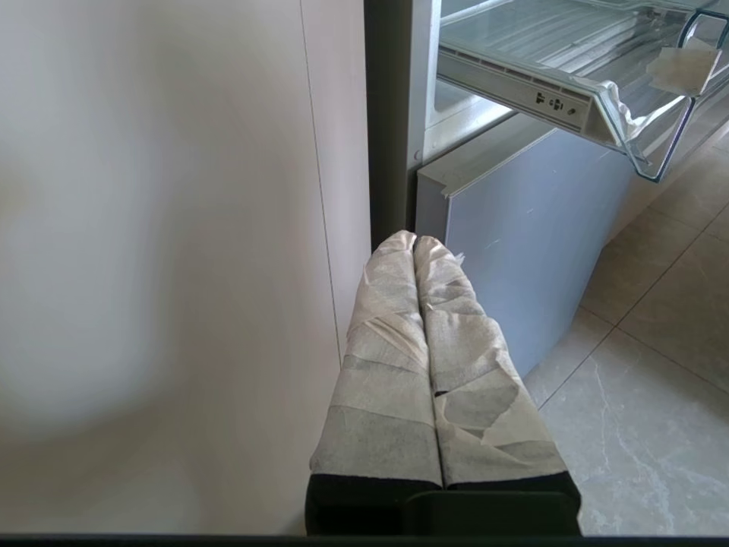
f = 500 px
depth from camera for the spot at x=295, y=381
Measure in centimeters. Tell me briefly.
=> The camera is separated from the spot at x=295, y=381 by 67.5 cm.
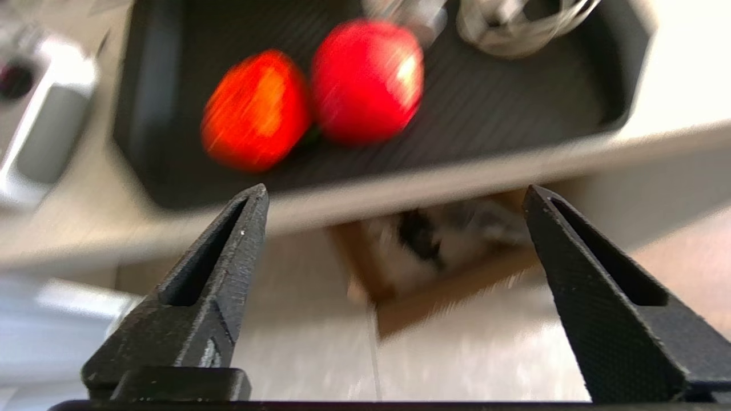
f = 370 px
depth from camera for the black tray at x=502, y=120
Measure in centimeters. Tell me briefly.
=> The camera is separated from the black tray at x=502, y=120 by 30.7 cm.
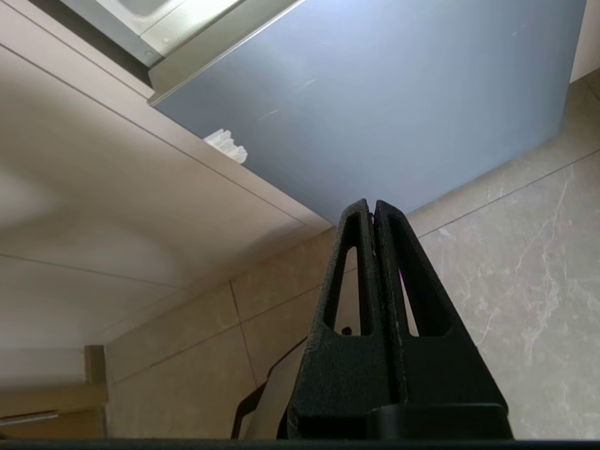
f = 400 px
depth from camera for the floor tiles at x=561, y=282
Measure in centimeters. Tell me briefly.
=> The camera is separated from the floor tiles at x=561, y=282 by 94.4 cm.
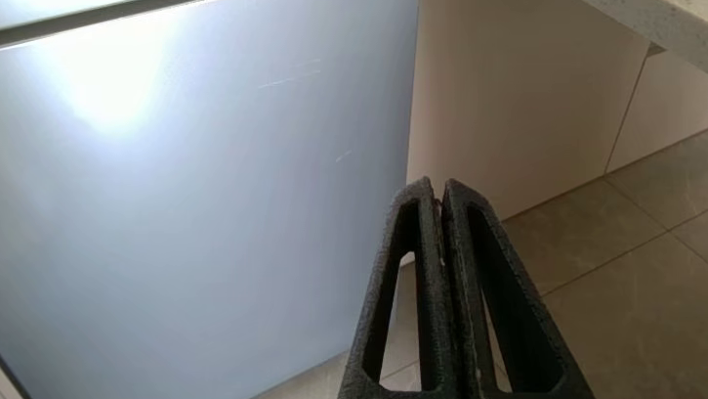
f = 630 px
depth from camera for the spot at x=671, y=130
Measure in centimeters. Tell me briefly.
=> The camera is separated from the spot at x=671, y=130 by 153.6 cm.
